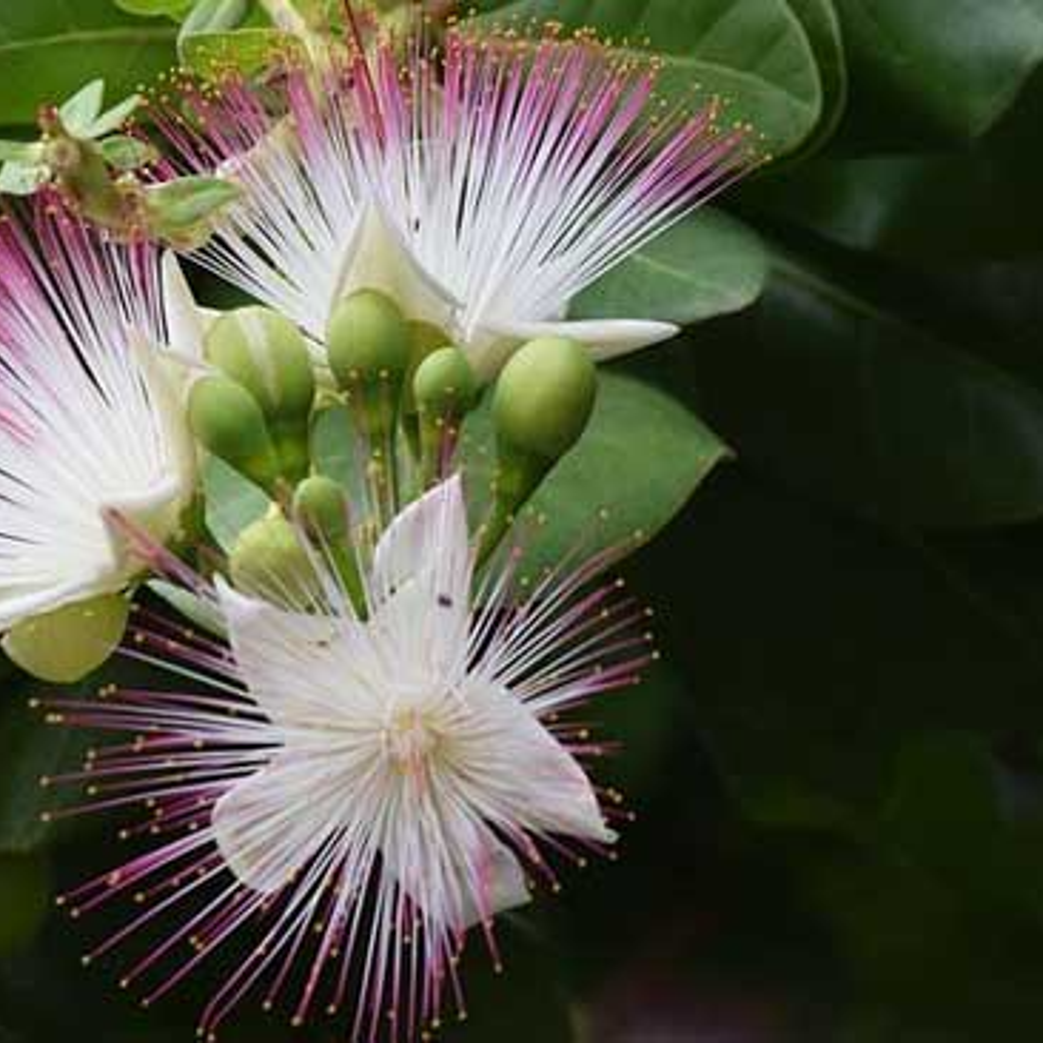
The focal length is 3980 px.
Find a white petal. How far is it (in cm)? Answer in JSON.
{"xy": [426, 579], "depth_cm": 80.0}
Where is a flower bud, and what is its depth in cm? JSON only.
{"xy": [269, 377], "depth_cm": 82.8}
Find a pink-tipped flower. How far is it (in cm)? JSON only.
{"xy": [451, 180], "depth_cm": 87.1}
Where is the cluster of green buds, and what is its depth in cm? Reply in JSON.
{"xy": [386, 420], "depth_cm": 83.3}
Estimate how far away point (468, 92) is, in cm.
87.2
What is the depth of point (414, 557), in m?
0.802
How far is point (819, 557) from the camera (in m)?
1.119
